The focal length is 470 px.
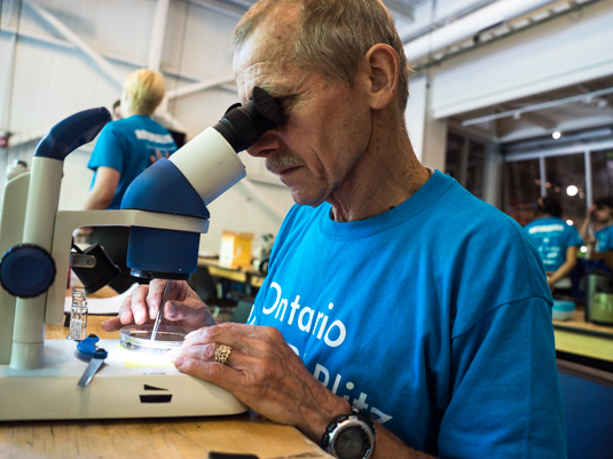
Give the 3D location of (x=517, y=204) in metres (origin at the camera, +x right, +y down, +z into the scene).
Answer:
(3.55, -0.42, 7.94)

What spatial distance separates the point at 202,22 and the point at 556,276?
16.6 ft

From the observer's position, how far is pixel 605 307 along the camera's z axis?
2.25 meters

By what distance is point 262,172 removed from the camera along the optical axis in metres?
6.36

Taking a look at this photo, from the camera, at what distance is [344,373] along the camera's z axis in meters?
0.77

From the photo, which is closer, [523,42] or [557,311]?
[557,311]

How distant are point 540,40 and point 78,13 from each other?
5153 millimetres

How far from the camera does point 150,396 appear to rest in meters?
0.56

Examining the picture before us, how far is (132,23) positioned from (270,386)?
19.9 feet

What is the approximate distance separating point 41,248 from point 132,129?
70.8 inches

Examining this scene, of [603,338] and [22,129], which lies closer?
[603,338]

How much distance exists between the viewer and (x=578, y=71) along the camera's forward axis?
4688 millimetres

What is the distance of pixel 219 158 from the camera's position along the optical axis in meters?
0.64

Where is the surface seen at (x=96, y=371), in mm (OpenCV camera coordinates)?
(-251, 170, 564)

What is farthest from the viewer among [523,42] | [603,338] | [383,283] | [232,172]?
[523,42]

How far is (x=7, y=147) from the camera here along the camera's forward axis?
5.02 m

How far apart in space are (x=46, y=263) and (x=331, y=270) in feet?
1.64

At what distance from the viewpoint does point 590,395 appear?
2.69ft

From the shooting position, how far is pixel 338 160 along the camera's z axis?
821 millimetres

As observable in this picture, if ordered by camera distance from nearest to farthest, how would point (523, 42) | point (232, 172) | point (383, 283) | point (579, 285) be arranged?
point (232, 172) → point (383, 283) → point (579, 285) → point (523, 42)

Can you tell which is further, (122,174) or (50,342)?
(122,174)

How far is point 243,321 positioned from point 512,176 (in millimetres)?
7409

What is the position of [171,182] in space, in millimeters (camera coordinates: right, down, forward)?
(-177, -61, 617)
